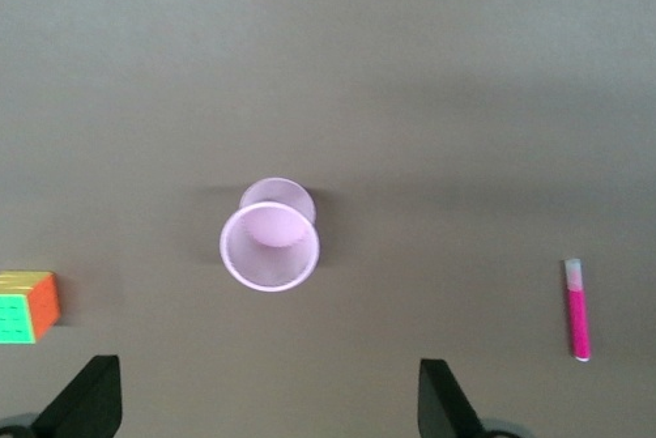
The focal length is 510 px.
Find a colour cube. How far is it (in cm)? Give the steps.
Pixel: (13, 309)
Opposite edges: (15, 271), (15, 344)
Apparent span = 344 - 271 = 73 px
Real span ≈ 8.4 cm
Depth = focal length · real span / apparent span = 510 · 8.4 / 73 = 58.7 cm
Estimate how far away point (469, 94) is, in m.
0.52
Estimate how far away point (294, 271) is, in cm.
50.5
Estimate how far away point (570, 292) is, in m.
0.58
